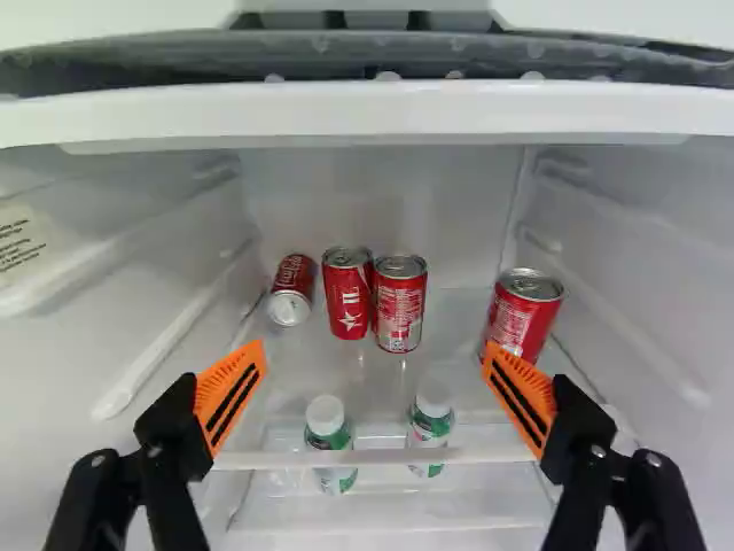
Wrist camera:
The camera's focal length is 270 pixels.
Where in the image can you see a smaller red can?
Answer:
(294, 281)
which one is more distant the point at (164, 377) or the point at (201, 358)
Answer:
the point at (201, 358)
